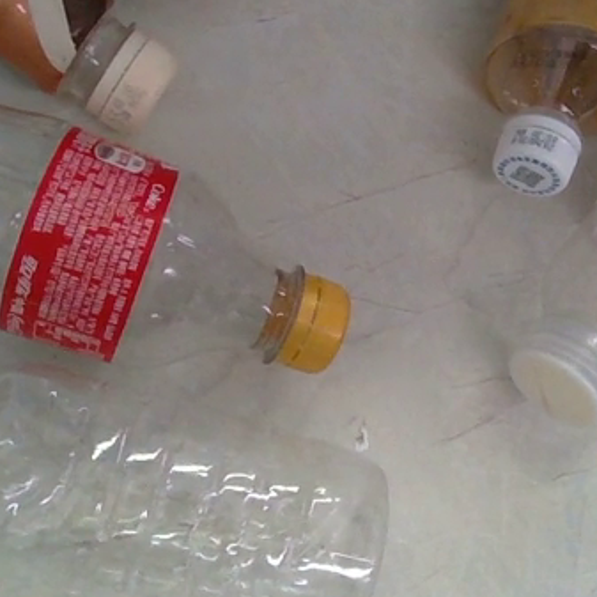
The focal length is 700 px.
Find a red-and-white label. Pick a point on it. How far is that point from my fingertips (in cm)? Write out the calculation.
Where the fingertips would meet: pixel (335, 563), depth ~ 9.3 cm
Red-and-white label: pixel (101, 201), depth ~ 17.5 cm
Forward = object depth - fingertip depth = 17.5 - 9.3 = 8.2 cm
Right of the fingertips ~ -5.8 cm
Down from the fingertips ~ -6.0 cm
Straight-line distance = sqrt(forward**2 + right**2 + down**2) = sqrt(8.2**2 + (-5.8)**2 + (-6.0)**2) = 11.7 cm
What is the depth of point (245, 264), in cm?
20.2
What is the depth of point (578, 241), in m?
0.274
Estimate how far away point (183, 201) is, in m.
0.186
